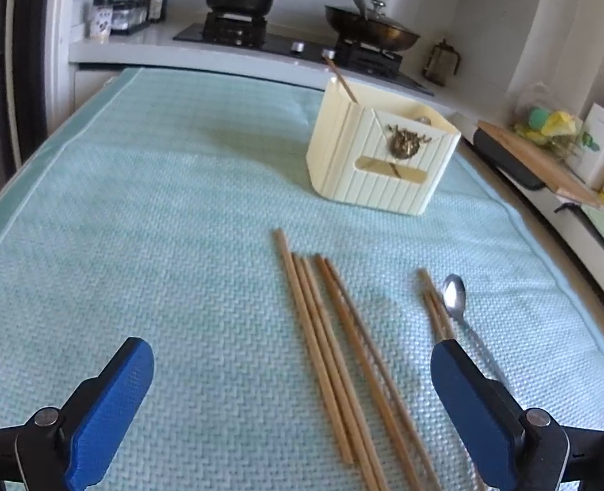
[request] Looking at this photo, what's the depth of the point at (247, 407)? Report lengths in centimetres. Leave out the unit.
[reply] 20.7
[request] How far away from the viewer does the point at (309, 81) sit? Report lengths in centimetres. Leave out the unit.
[reply] 77.3
[request] Checking: how far is the point at (214, 83) from my camera right now? Report lengths in centimetres. Leave out the unit.
[reply] 67.8
[request] What distance separates the point at (133, 185) from the camera? Report lengths in centimetres. Leave out the unit.
[reply] 35.2
[request] Let me know the depth of the point at (259, 151). Report lengths in centimetres. Leave out the unit.
[reply] 48.2
[request] How far away from the viewer does the point at (487, 22) sit? Report lengths in centimetres. Leave out the unit.
[reply] 97.5
[request] Estimate the distance between the camera and the point at (264, 228). Report lengths in centimetres. Leave out the unit.
[reply] 35.2
